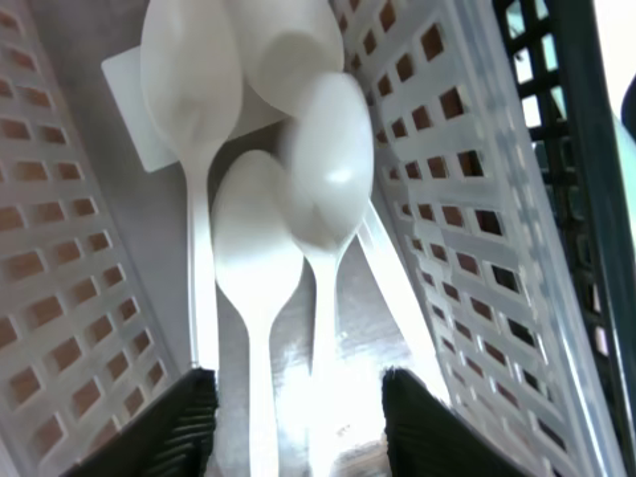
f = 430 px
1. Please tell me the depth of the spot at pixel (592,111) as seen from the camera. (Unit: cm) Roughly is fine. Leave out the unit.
9
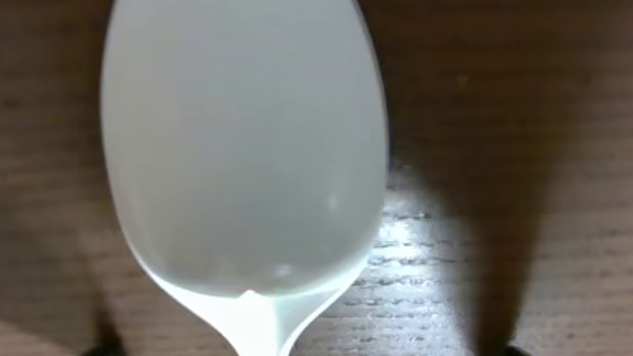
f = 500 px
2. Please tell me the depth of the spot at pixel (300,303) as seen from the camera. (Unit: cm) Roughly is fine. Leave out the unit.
8
